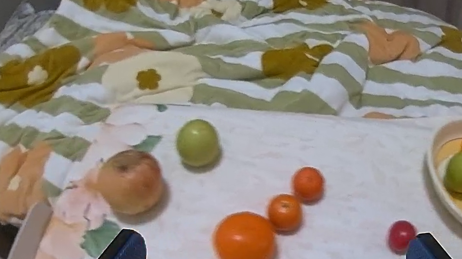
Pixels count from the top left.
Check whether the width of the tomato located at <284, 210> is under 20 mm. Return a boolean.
False
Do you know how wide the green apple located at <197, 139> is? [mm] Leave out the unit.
49
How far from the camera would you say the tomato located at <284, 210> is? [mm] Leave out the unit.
300
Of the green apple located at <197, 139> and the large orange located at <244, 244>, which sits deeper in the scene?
green apple
